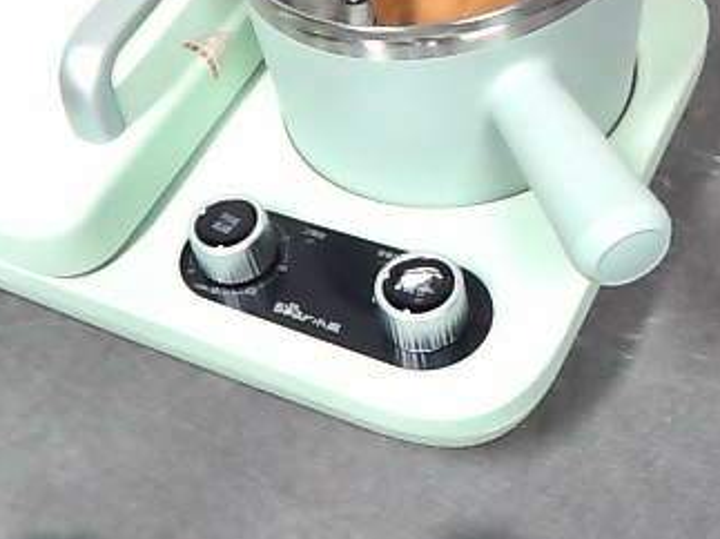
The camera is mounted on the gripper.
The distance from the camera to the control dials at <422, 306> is 37 cm.
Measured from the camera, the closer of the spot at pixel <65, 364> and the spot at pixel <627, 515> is the spot at pixel <627, 515>.
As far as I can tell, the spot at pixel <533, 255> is 39 cm from the camera.
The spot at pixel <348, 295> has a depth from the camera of 40 cm.
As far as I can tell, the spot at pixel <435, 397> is 36 cm from the camera.
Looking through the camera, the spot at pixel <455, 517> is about 39 cm away.
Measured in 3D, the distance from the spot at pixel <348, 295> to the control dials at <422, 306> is 4 cm.
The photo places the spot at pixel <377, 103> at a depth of 38 cm.
